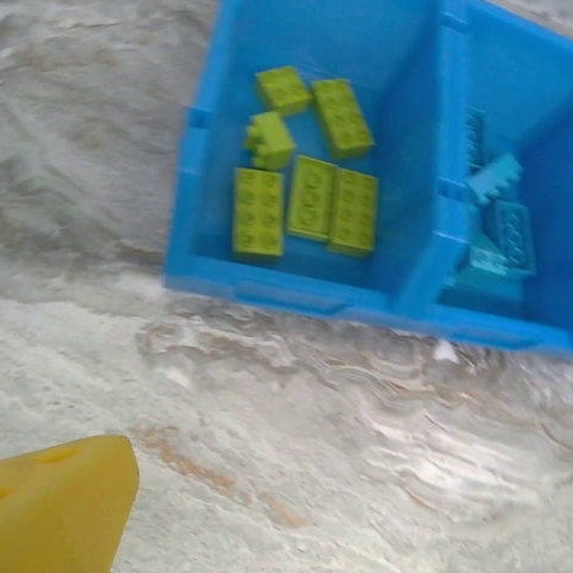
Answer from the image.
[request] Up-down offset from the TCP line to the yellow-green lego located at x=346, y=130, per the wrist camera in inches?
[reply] 0.8 in up
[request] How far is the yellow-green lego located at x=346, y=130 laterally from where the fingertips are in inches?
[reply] 0.6 in left
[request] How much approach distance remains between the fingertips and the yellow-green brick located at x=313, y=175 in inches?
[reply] 11.6 in
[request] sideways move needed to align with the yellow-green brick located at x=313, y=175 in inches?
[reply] 1.6 in left
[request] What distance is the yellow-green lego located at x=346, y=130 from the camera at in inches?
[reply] 14.8 in
